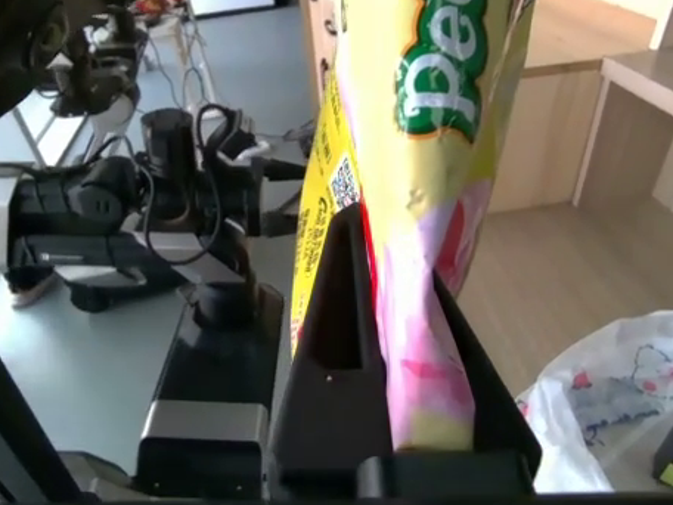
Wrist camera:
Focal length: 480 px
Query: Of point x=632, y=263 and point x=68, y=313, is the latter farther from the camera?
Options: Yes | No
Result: Yes
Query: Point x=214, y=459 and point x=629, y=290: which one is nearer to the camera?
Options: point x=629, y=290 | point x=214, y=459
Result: point x=214, y=459
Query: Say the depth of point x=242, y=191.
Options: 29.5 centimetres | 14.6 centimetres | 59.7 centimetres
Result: 59.7 centimetres
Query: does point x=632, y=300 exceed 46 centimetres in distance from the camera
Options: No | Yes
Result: Yes
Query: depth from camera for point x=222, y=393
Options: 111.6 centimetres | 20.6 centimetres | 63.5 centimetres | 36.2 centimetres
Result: 63.5 centimetres
